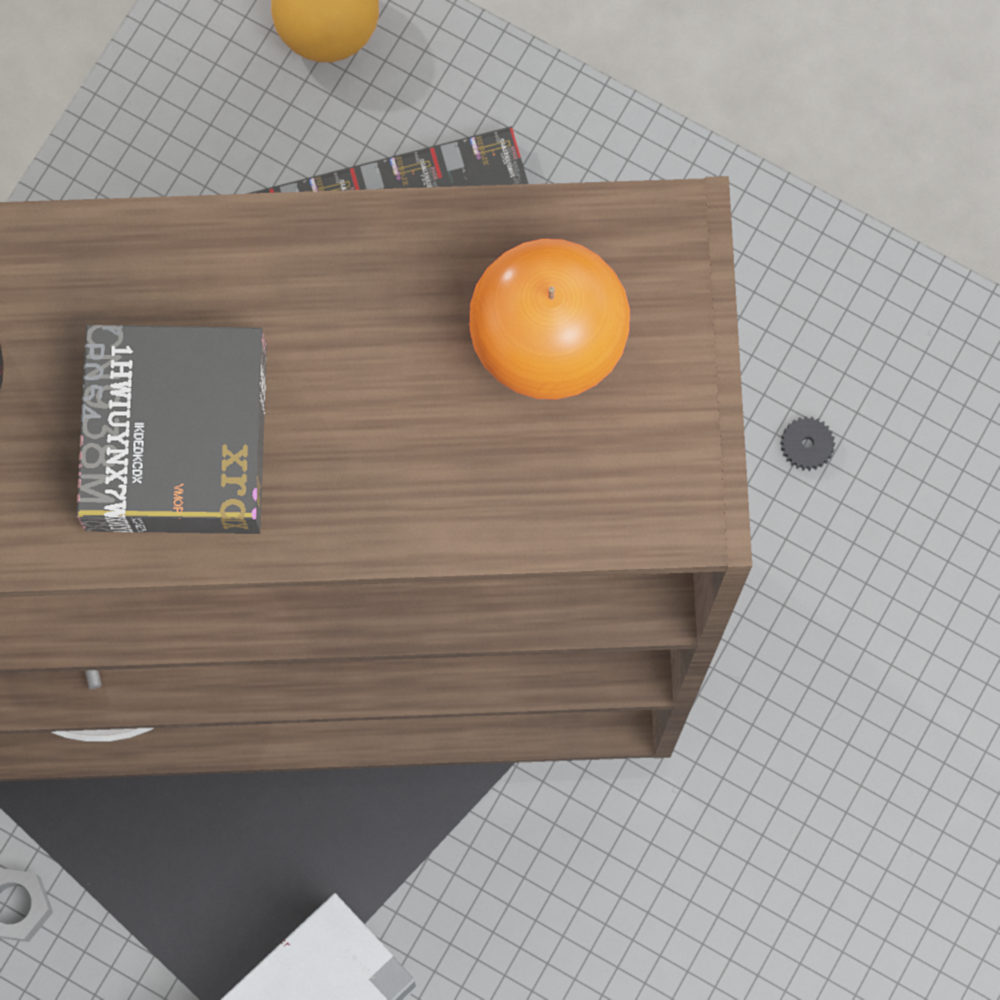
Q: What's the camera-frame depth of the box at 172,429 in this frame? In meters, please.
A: Approx. 1.2m
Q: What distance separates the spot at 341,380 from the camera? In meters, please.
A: Approx. 1.2m
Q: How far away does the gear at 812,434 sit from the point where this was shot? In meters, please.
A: Approx. 1.8m
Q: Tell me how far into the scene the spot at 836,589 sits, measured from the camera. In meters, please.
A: Approx. 1.7m
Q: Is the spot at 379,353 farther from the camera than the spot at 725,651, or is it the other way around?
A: The spot at 725,651
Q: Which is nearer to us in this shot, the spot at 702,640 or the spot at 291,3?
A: The spot at 702,640
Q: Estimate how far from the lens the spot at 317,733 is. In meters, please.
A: Approx. 1.7m
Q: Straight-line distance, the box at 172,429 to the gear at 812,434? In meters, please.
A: Approx. 0.7m
